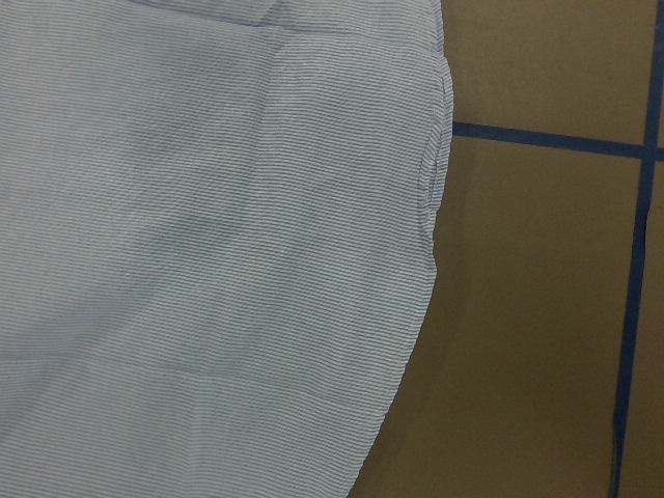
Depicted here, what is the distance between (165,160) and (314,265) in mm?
123

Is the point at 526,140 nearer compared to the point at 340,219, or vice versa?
the point at 340,219

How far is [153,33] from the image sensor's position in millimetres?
333

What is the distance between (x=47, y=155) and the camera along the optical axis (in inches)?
12.86

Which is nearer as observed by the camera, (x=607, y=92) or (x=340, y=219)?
(x=340, y=219)

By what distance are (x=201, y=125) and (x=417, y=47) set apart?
159 mm

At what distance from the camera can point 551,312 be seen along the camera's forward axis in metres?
0.34

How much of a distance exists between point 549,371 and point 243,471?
221mm

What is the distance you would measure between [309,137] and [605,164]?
21.3 cm

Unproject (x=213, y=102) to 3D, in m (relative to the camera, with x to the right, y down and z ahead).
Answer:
(-0.082, -0.099, 0.327)

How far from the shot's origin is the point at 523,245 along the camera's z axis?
0.34m

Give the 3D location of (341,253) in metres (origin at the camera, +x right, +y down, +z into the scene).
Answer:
(0.006, 0.004, 0.319)

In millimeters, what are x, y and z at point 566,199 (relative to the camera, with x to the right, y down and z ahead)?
(167, -34, 343)

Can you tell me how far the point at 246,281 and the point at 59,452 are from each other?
0.552ft

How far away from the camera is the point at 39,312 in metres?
0.32

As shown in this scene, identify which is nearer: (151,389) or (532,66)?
(151,389)

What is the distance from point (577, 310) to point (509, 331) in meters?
0.05

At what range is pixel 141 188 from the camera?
319 millimetres

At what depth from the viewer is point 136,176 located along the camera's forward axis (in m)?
0.32

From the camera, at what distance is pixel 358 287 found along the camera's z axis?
1.046ft

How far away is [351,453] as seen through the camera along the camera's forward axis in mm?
324
